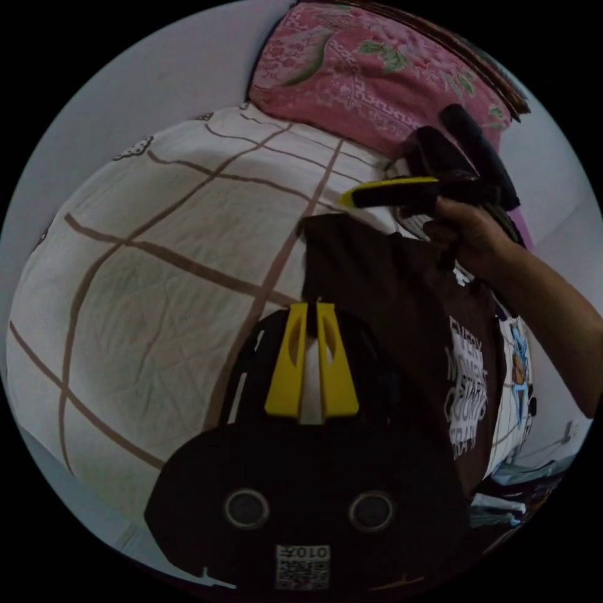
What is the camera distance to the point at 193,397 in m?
0.136

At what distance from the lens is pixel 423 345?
238mm

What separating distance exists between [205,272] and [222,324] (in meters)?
0.065

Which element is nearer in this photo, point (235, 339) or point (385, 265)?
point (235, 339)

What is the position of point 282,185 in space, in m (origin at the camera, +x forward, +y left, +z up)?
(0.289, 0.043, 0.232)

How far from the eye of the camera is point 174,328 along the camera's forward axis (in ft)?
0.497

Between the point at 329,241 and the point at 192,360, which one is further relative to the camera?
the point at 329,241

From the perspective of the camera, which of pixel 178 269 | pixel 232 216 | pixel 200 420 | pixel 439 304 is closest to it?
pixel 200 420

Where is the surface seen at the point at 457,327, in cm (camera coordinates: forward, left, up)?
(29.5, -32.9, -4.2)

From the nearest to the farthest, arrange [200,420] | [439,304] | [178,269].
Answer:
[200,420], [178,269], [439,304]

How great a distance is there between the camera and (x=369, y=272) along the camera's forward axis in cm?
24.8

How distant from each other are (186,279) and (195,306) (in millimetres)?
36

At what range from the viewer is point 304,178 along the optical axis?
32.4 centimetres

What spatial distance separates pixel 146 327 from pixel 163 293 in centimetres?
4.2

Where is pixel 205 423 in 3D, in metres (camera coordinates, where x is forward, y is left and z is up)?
(0.131, 0.094, -0.108)

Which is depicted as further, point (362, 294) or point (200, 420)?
point (362, 294)

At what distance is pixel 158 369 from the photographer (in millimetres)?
133

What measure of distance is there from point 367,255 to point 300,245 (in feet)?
0.339

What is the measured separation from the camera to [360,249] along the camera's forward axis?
10.00 inches

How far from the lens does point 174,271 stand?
170 mm

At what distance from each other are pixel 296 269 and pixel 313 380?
0.134 metres

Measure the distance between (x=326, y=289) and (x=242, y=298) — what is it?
0.102 m

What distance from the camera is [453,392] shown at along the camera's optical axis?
0.736 ft
